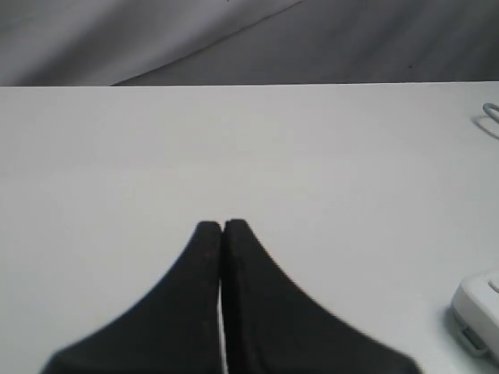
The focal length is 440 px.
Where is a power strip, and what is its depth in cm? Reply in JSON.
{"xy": [483, 308], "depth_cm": 29.9}
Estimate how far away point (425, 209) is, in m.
0.43
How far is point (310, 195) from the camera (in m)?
0.45
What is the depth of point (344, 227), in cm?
40.8
